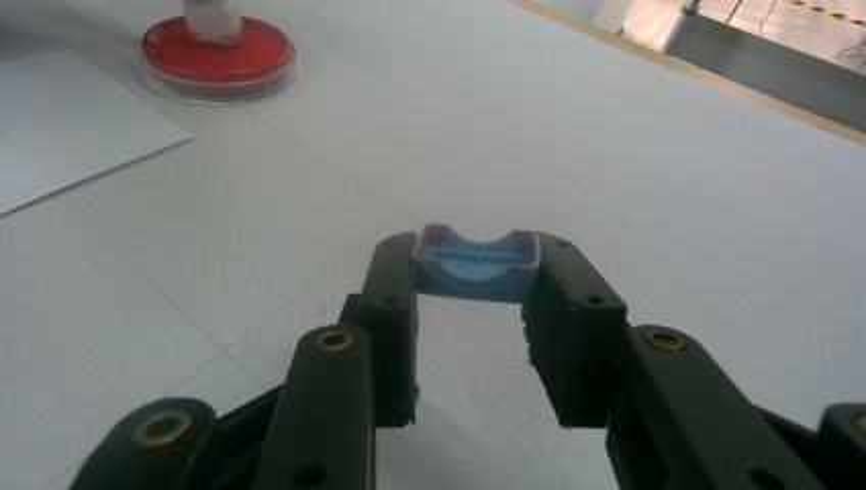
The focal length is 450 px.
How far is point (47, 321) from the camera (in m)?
0.135
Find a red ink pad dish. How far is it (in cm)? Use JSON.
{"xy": [219, 54], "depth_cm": 23.5}
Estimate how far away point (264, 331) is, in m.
0.145
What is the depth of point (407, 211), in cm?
19.8
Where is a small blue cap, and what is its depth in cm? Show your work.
Pixel: (474, 264)
Endpoints: (412, 259), (538, 268)
Size in the image = √((538 − 412)² + (268 − 259)²) = 126 px
Actual size ≈ 2.6 cm
Distance = focal length × actual size / size in the image = 450 × 2.6 / 126 = 9.3 cm
